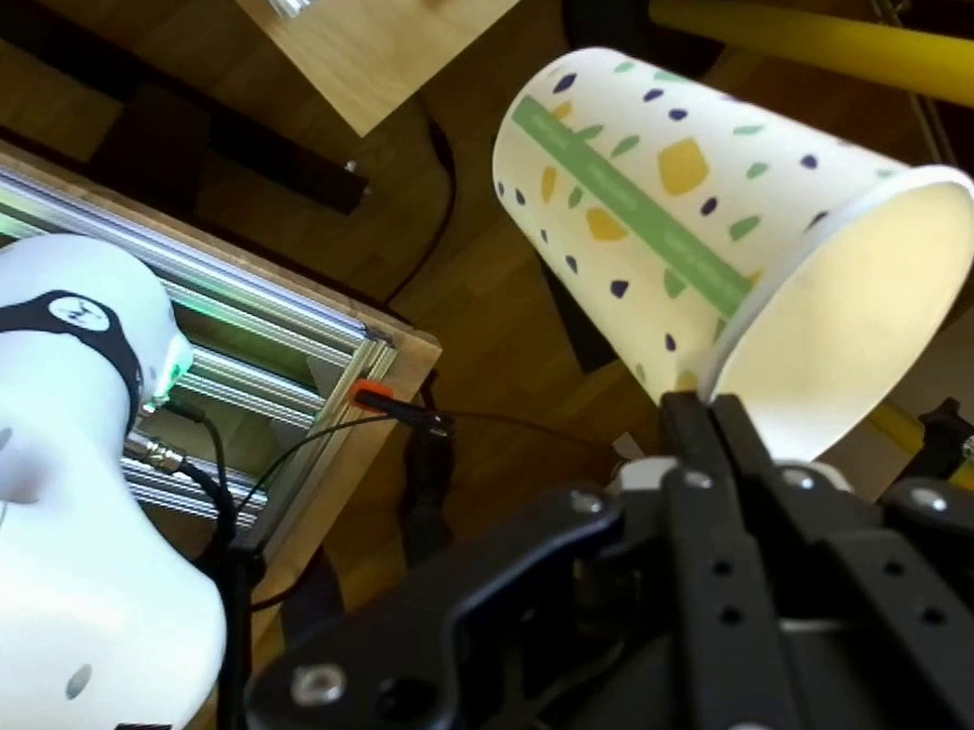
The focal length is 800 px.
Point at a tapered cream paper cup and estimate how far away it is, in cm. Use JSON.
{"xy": [759, 253], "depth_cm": 15.4}
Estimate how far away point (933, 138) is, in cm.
190.4
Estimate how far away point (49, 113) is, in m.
1.193
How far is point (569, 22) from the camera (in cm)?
143.7
